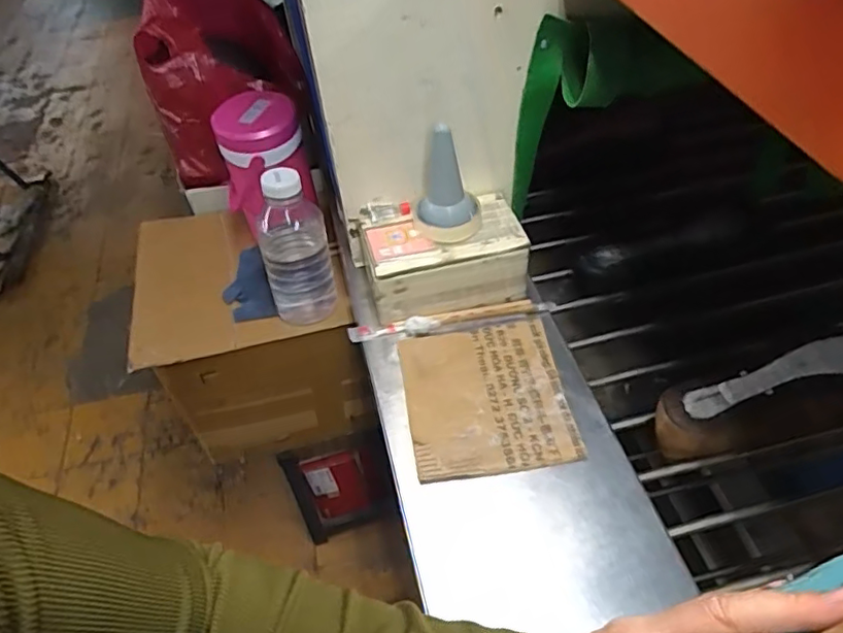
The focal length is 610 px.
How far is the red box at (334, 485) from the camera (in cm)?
126.3
